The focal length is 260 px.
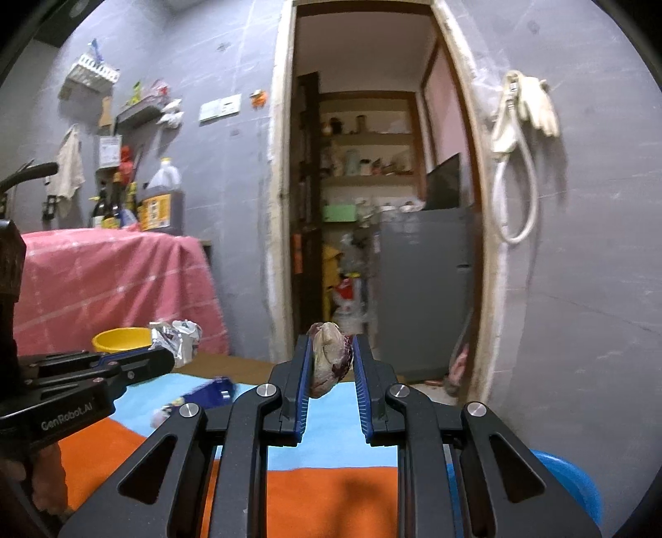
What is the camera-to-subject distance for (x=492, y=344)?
71.0cm

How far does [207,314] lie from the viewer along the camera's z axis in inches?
26.56

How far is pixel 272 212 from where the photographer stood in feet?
2.496

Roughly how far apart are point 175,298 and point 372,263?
99.8cm

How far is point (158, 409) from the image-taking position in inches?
9.87

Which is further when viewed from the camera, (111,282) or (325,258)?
(325,258)

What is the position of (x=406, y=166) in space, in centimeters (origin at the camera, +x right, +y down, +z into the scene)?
(65.2, -91.1, 191.8)

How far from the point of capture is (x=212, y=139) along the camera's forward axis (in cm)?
74.6

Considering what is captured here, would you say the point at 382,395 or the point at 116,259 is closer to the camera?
the point at 382,395

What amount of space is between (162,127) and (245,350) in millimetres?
977

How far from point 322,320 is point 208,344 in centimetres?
101.5

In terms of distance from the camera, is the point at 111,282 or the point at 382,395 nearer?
the point at 382,395

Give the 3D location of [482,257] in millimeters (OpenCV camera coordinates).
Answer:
(526, -65, 754)

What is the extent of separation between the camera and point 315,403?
0.284 meters

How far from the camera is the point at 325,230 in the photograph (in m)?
1.861

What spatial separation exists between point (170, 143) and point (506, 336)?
56.65 inches

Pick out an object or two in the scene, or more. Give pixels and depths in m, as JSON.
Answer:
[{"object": "brownish peel scrap", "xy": [329, 359], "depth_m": 0.105}]

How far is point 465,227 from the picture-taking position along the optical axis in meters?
1.043
